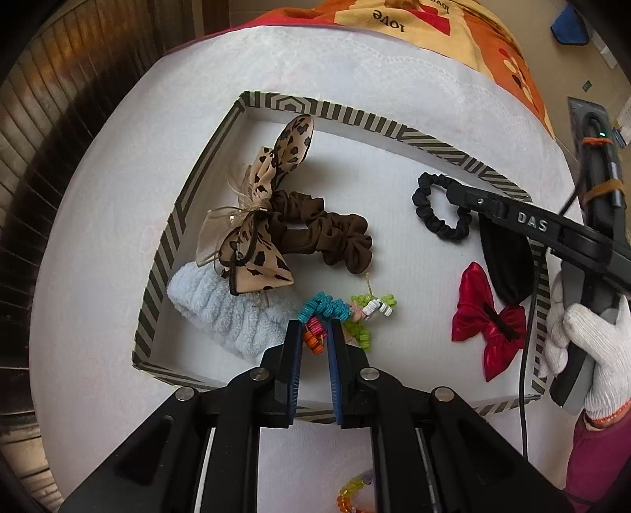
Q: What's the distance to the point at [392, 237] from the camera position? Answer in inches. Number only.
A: 7.2
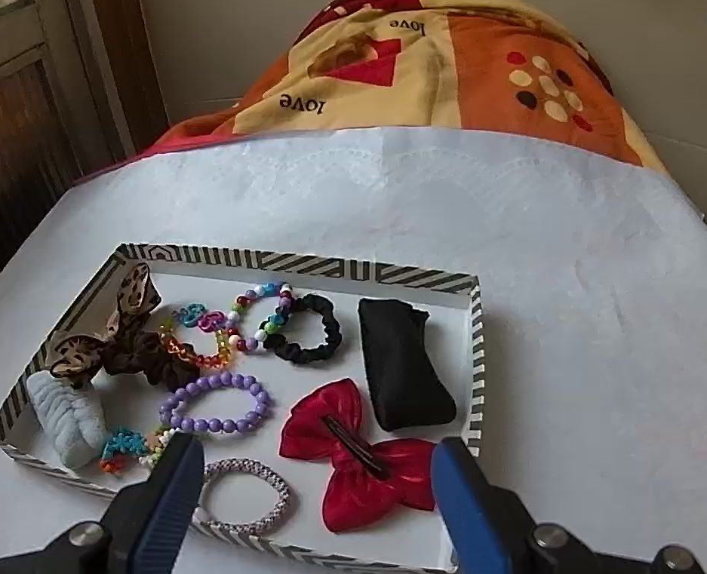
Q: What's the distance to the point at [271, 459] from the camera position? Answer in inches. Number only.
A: 10.9
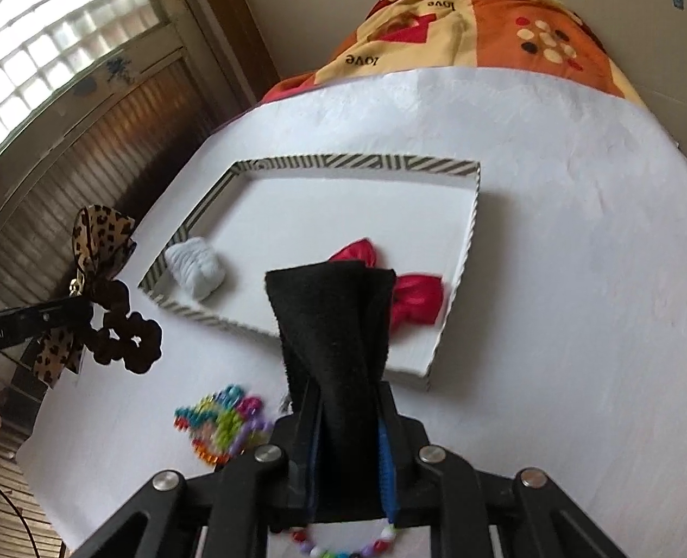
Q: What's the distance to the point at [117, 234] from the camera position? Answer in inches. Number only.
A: 7.5
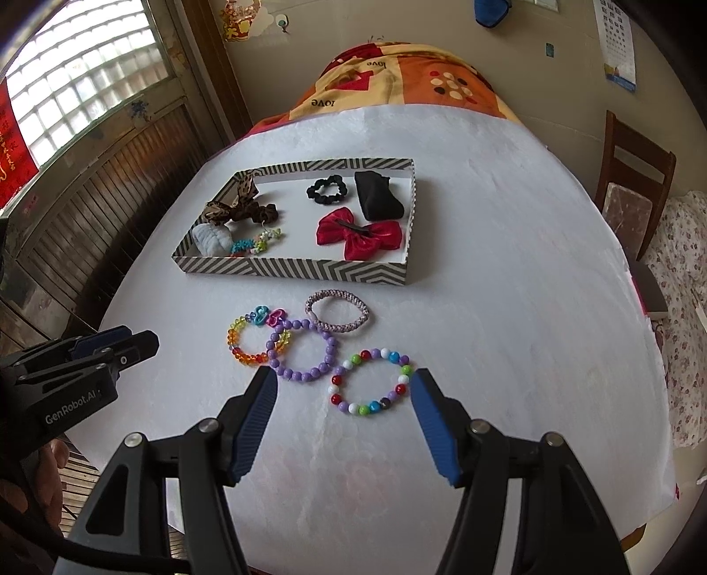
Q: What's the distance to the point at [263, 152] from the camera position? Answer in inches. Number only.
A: 19.6
